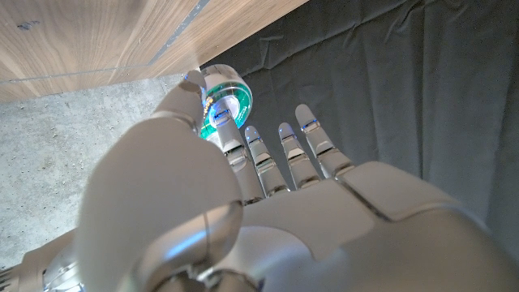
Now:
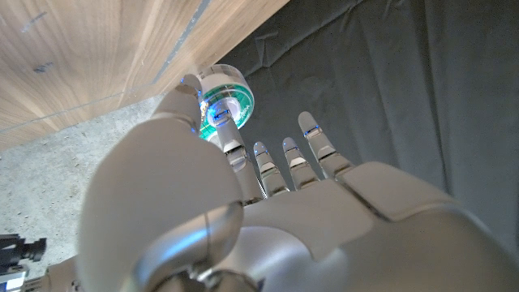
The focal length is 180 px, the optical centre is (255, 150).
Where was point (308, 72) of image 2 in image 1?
[307, 81]
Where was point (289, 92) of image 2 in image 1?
[286, 97]
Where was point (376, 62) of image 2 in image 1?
[373, 83]
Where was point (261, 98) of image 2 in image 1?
[259, 99]
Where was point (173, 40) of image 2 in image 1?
[175, 23]
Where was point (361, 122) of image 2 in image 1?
[351, 138]
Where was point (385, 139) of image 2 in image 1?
[372, 158]
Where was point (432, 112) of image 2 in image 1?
[418, 139]
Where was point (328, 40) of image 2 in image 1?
[330, 52]
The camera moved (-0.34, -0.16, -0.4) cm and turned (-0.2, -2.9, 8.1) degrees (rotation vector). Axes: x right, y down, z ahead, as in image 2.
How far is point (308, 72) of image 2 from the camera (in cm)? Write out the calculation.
Match in image 1: (307, 81)
Lens distortion: small, but non-square pixels can throw off triangulation
Estimated depth ≈ 52.8 cm
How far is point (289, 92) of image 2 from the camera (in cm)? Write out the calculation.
Match in image 1: (286, 97)
Lens distortion: small
Without the rotation = (286, 97) rotated by (0.2, 2.9, -8.1) degrees = (288, 91)
Shift in x = 288 - 289 = -1 px, too small to triangulate
Estimated depth ≈ 60.2 cm
